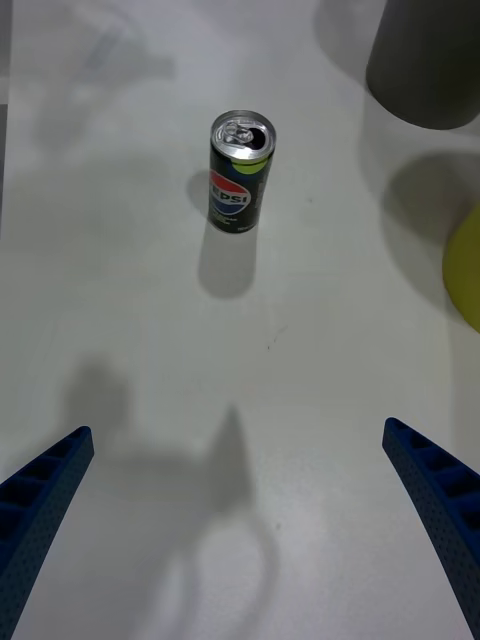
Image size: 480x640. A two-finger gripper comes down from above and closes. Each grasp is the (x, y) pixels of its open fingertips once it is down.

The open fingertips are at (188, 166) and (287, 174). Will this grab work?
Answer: Yes

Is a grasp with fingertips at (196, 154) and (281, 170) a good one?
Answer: Yes

